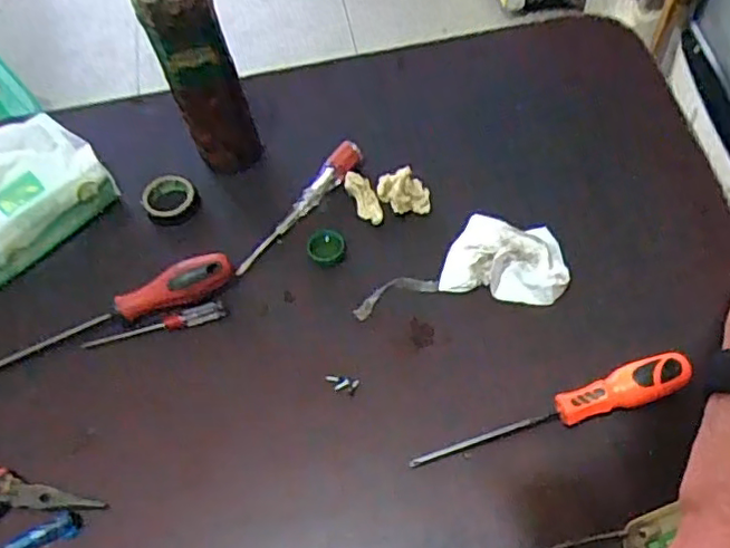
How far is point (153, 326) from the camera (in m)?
0.564
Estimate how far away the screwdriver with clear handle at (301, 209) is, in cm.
61.4
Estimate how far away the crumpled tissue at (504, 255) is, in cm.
57.6
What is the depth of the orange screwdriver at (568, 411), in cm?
51.0
